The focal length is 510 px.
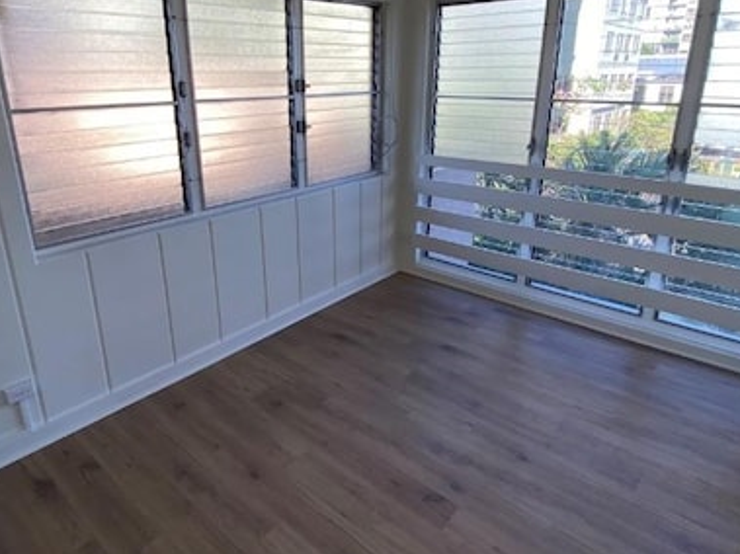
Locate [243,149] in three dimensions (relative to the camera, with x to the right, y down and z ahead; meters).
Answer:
(-0.75, -0.76, 2.88)

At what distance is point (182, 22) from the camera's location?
2360 millimetres

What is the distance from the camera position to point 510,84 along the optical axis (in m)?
3.43

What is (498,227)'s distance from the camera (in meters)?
3.71

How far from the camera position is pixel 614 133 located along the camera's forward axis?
3132 mm

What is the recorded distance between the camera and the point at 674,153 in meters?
2.93

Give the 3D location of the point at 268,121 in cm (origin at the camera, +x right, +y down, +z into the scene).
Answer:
(-63, -95, 298)

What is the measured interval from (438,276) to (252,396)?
198 centimetres

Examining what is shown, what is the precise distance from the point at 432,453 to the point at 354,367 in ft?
2.56

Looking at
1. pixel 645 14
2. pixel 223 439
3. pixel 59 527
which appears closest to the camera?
pixel 59 527

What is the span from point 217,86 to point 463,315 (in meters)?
2.20

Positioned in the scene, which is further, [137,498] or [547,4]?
[547,4]

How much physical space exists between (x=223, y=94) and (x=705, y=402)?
9.86 ft

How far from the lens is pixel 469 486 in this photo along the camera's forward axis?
2206 mm

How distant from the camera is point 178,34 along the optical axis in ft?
7.76

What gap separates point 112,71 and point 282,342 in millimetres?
1818

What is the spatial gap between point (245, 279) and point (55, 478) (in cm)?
136

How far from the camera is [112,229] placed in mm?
2401

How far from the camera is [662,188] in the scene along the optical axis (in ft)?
9.76

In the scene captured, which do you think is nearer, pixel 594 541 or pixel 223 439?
pixel 594 541

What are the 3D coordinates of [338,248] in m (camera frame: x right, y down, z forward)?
(-0.25, -0.23, 3.72)

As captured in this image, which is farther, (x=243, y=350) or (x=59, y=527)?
(x=243, y=350)

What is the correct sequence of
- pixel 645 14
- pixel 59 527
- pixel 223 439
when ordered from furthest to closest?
pixel 645 14 → pixel 223 439 → pixel 59 527
